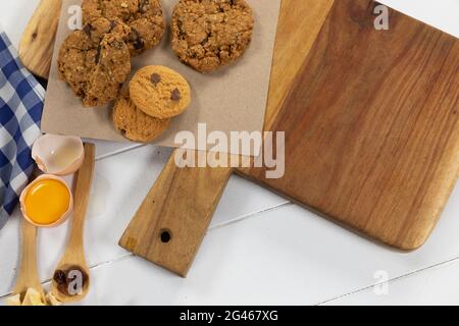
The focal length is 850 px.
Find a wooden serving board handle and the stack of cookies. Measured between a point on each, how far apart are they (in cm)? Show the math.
Wooden serving board handle: pixel (175, 215), depth ≈ 72.0 cm
Stack of cookies: pixel (151, 103), depth ≈ 68.8 cm
Difference in the image plane ≈ 9.5 cm
Depth difference = 72.0 - 68.8 = 3.2 cm
Straight-line distance = √(difference in the image plane² + depth difference²) = √(9.5² + 3.2²) = 10.0 cm
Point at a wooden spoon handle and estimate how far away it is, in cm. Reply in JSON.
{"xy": [82, 198], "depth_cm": 74.1}
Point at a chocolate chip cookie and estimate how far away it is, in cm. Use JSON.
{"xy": [96, 61], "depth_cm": 68.9}
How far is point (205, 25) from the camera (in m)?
0.71
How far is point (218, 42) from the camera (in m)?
0.70
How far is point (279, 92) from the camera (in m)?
0.72
